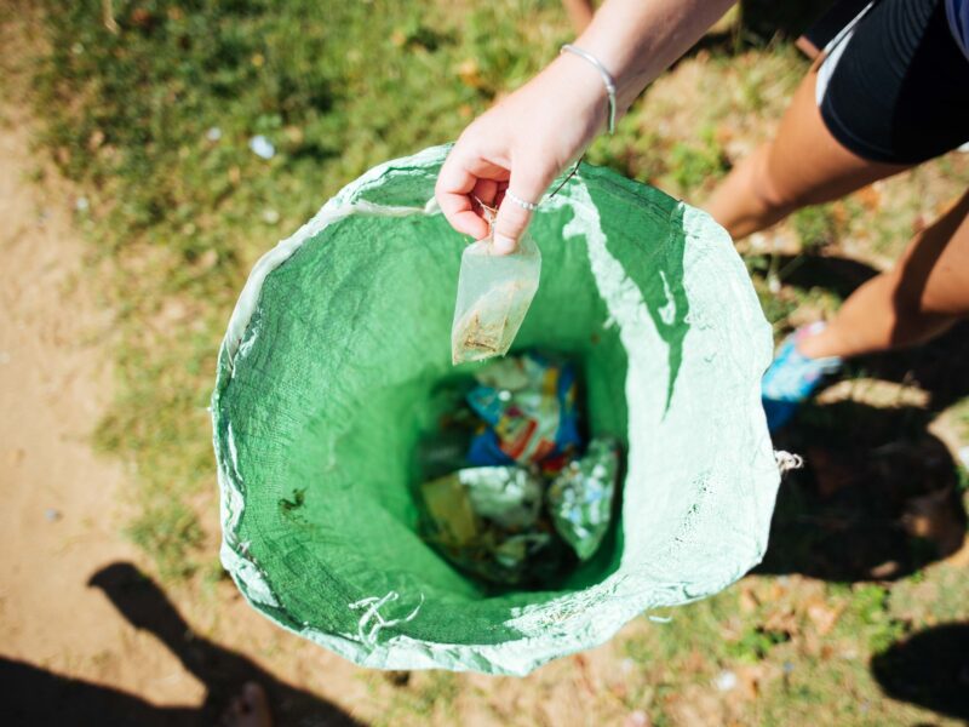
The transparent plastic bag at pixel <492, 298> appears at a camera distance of 58.4 centimetres.
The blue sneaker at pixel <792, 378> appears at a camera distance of 91.7 centimetres.
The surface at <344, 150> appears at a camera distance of 107.1 centimetres.
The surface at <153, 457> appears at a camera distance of 101.6 centimetres.
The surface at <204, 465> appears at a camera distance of 100.7 centimetres.
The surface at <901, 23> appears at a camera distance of 61.1 centimetres.
